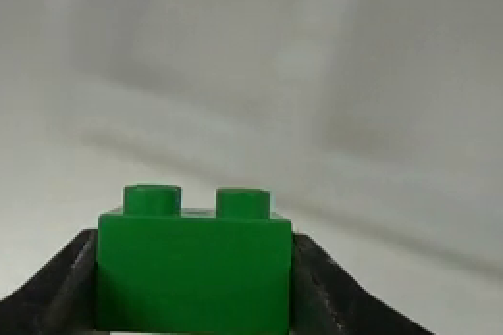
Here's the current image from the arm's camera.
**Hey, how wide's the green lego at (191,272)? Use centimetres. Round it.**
2 centimetres wide.

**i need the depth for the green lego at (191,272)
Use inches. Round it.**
5 inches from the camera.

